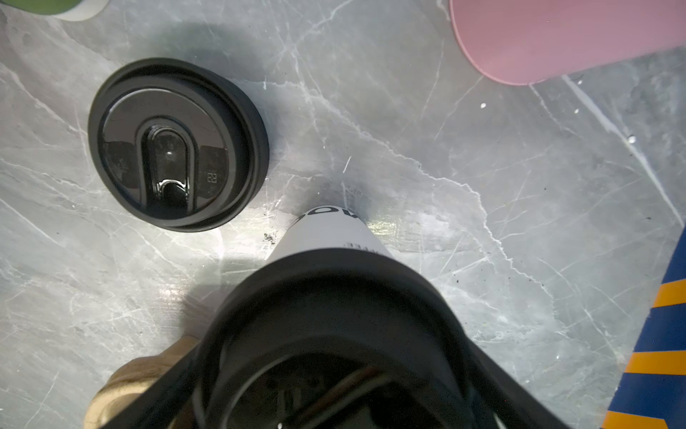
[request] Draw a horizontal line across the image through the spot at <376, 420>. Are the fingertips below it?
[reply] No.
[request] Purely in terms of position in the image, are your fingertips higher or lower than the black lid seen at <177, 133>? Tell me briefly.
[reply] The fingertips are lower in the image.
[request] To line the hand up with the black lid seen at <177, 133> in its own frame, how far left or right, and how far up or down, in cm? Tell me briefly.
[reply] Shift 8.3 centimeters to the left and 6.5 centimeters up.
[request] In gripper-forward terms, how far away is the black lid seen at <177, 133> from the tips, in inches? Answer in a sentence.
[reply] The fingertips would come level with the black lid seen at <177, 133> after a forward move of 2.5 inches.
